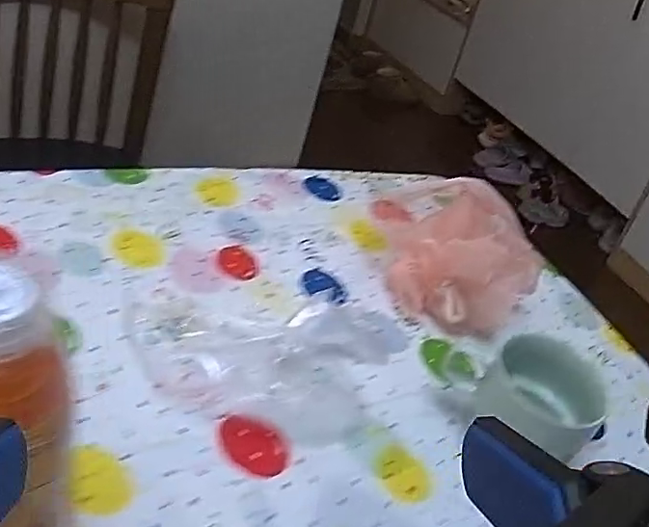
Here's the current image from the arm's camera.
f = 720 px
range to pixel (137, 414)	42.2cm
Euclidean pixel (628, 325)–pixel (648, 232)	31.7cm
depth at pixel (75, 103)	119.0cm
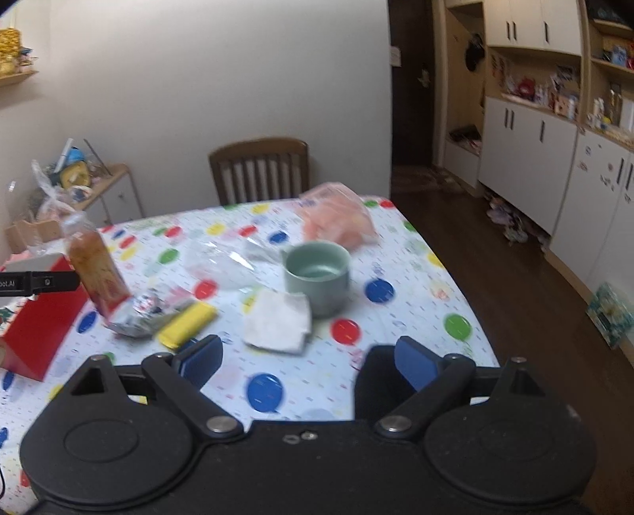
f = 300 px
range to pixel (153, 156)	115.8cm
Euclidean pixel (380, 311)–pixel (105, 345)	40.8cm
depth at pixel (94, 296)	35.0cm
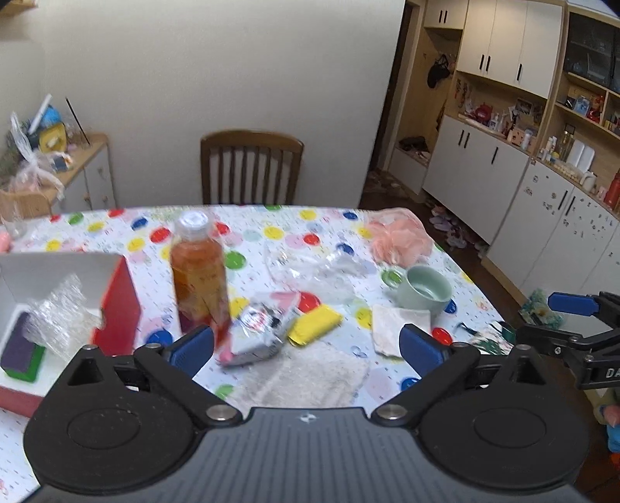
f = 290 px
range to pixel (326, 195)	147.4cm
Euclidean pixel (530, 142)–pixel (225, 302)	224.9cm
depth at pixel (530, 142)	151.0cm
